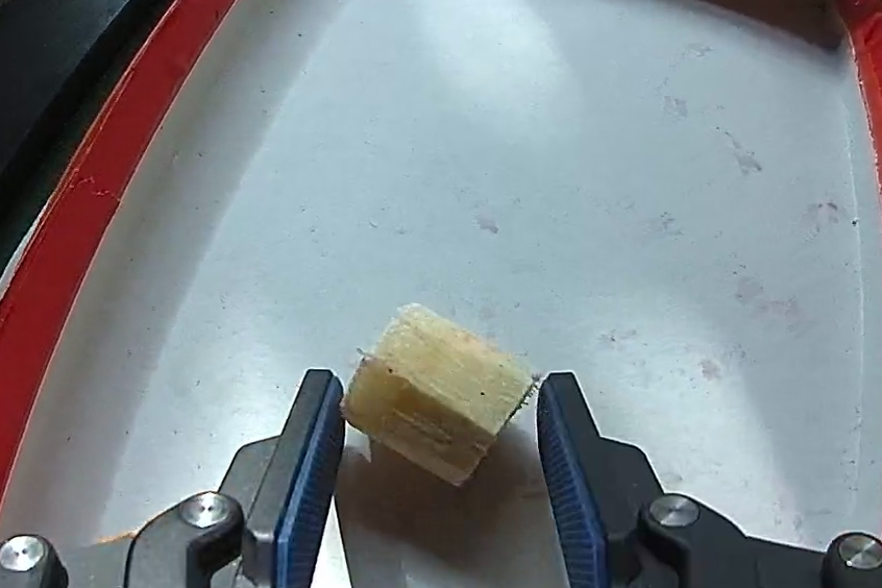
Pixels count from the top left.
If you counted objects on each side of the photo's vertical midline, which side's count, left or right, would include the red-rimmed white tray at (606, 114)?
right

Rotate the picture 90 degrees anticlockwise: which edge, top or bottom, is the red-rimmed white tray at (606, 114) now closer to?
top

